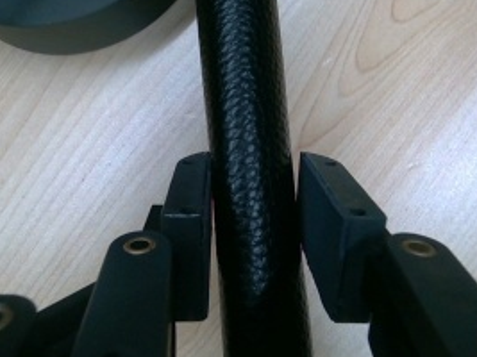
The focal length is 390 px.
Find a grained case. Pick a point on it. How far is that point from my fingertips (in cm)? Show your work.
Where the fingertips would meet: pixel (251, 188), depth ≈ 11.4 cm
Grained case: pixel (245, 56), depth ≈ 9.8 cm
Ahead = object depth − fingertip depth = 9.8 − 11.4 = -1.6 cm
Right of the fingertips ≈ -0.3 cm
Down from the fingertips ≈ -3.5 cm
Straight-line distance = √(ahead² + right² + down²) = √((-1.6)² + (-0.3)² + (-3.5)²) = 3.9 cm
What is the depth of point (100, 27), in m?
0.180
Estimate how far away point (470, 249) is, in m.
0.167
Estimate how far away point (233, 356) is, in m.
0.093
